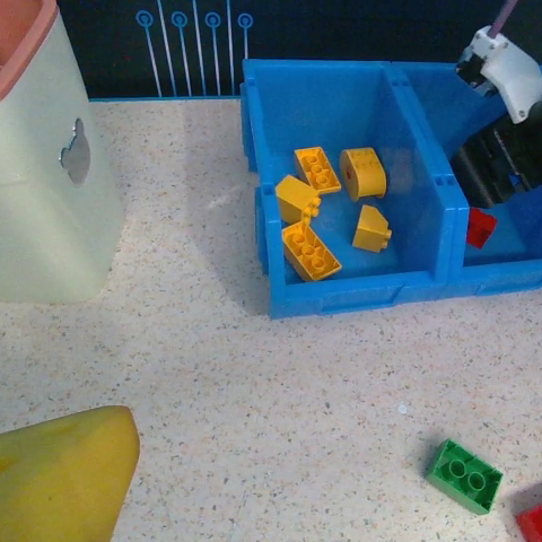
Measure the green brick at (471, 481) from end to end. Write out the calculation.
True size ≈ 5.2 cm
Opposite edges: (433, 457), (495, 497)
Apparent size = √((495 - 433)² + (497 - 457)²) = 74 px
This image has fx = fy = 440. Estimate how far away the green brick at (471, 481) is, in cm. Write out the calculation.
Depth = focal length · true size / apparent size = 440 · 5.2 / 74 = 30.9 cm
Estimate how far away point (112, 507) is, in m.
0.085
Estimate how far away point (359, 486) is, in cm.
33.1
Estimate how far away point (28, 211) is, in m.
0.280
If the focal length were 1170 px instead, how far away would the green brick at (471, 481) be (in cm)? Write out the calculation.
Depth = focal length · true size / apparent size = 1170 · 5.2 / 74 = 82.2 cm
